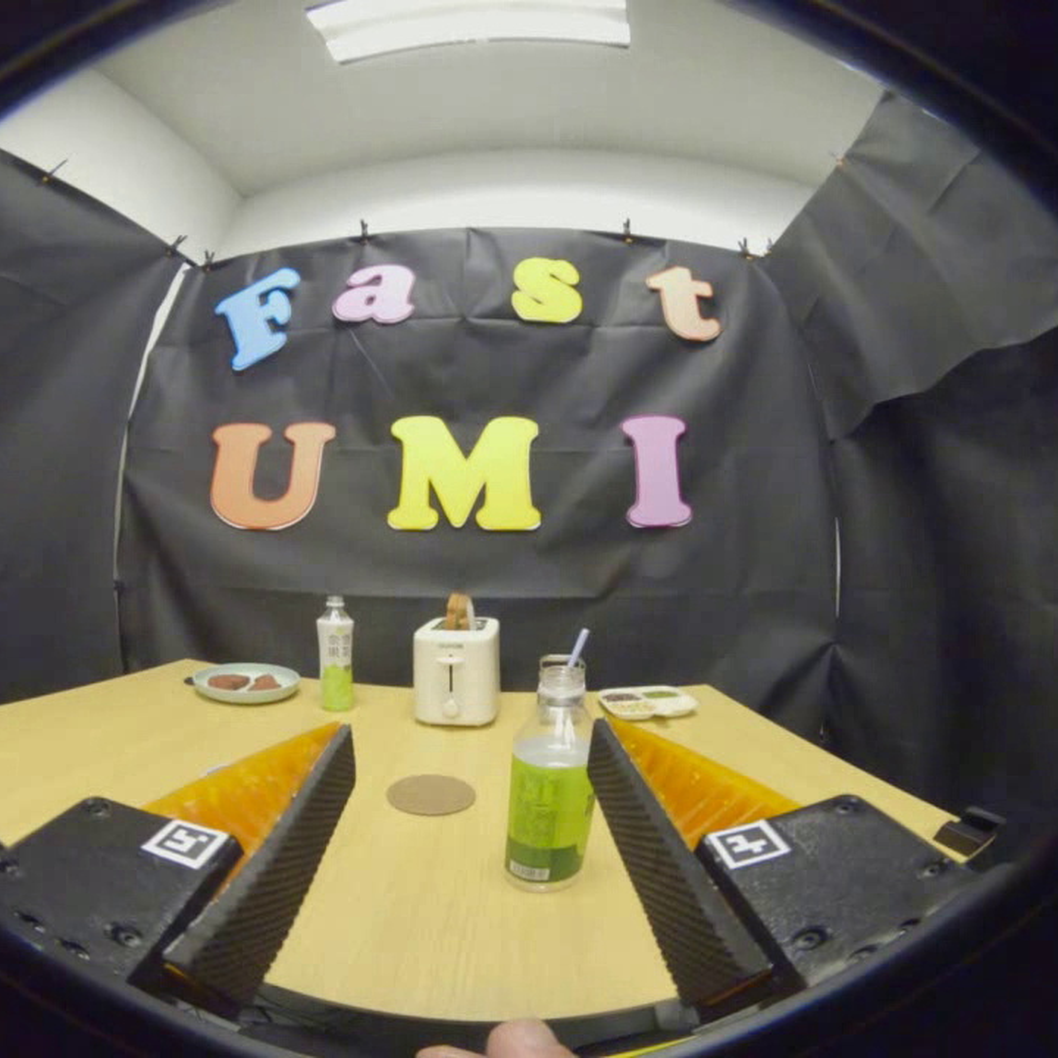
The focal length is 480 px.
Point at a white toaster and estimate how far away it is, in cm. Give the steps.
Pixel: (456, 656)
Edges: (413, 671), (498, 671)
Span in pixels = 498 − 413 = 85 px
Physical span ≈ 12.5 cm
Depth = focal length × physical span ÷ span in pixels = 480 × 12.5 ÷ 85 = 70.6 cm
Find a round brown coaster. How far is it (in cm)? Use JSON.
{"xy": [429, 795], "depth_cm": 41.4}
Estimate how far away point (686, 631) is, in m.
0.95
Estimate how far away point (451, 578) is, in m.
1.00
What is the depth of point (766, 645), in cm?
88.0
